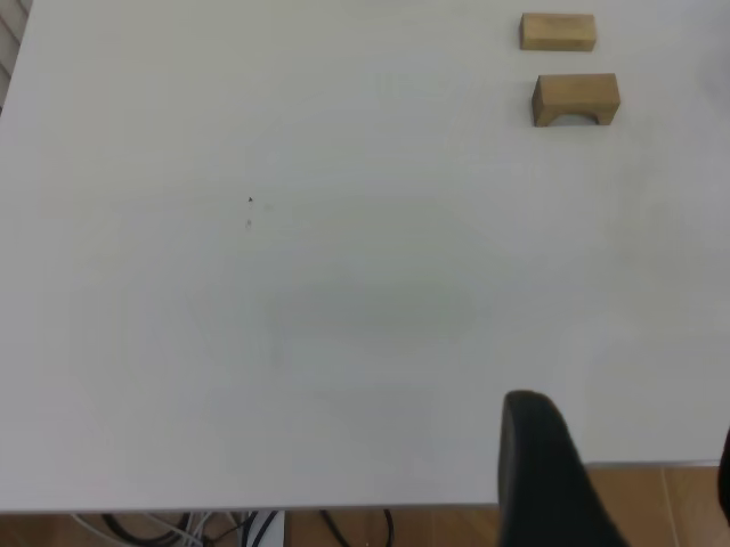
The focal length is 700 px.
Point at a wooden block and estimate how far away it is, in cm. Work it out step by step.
Location: (543, 31)
Edges: (520, 32), (595, 32)
Size in the image = 595 - 520 = 75 px
Real size ~ 6.3 cm
Depth = focal length * real size / size in the image = 700 * 6.3 / 75 = 58.8 cm
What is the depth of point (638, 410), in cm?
47.1
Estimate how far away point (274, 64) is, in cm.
60.5
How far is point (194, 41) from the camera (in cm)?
61.7
